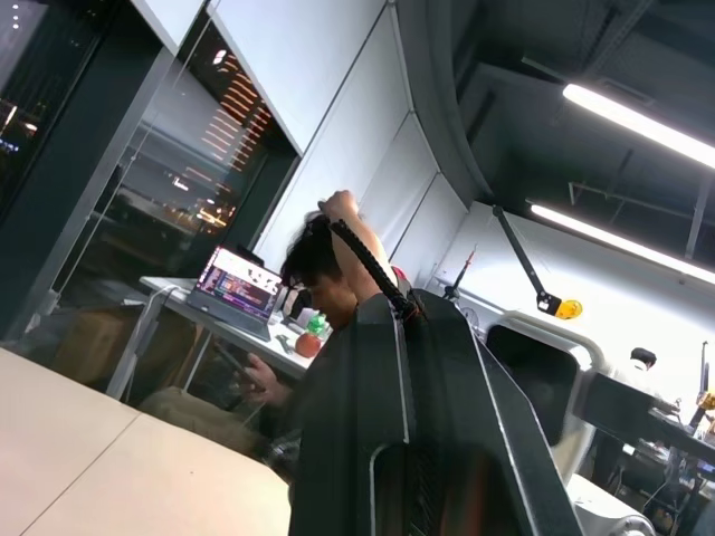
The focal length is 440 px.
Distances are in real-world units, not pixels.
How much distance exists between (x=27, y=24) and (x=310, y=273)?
3.276 feet

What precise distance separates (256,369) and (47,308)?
684 mm

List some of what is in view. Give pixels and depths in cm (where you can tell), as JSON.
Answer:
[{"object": "laptop", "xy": [240, 290], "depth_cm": 157.1}, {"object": "cord", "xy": [369, 262]}]

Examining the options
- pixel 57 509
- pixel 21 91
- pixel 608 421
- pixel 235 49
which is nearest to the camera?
pixel 608 421

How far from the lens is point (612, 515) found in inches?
8.64

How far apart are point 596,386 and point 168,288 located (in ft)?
4.68

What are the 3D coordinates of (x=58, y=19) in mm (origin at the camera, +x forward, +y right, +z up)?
(1156, -792, 667)

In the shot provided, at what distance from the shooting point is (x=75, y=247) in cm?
138.2

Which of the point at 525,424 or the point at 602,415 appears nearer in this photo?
the point at 525,424

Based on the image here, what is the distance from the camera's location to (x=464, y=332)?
76 mm

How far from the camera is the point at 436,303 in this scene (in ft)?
0.27

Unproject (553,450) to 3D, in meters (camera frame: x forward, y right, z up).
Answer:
(0.158, 0.071, -0.065)

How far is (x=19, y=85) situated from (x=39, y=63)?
3.11 inches

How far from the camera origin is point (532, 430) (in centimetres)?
6.3

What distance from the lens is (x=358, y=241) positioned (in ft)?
0.43

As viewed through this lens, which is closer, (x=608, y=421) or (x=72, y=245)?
(x=608, y=421)

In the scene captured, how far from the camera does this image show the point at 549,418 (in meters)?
0.16

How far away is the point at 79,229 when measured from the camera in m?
1.26
